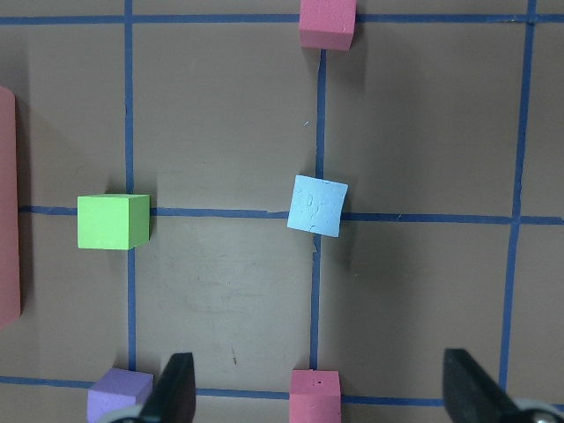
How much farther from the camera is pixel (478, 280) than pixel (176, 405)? Close to 38.1 cm.
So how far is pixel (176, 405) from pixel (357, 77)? About 44.7 cm apart.
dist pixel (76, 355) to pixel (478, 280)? Roughly 53.1 cm in a straight line.
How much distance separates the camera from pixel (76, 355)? Its depth is about 54.6 cm.
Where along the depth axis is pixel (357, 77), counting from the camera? The camera is 49.2 cm from pixel (357, 77).
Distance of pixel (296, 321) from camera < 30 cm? No
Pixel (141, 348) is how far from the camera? The camera is 54.0 cm from pixel (141, 348).
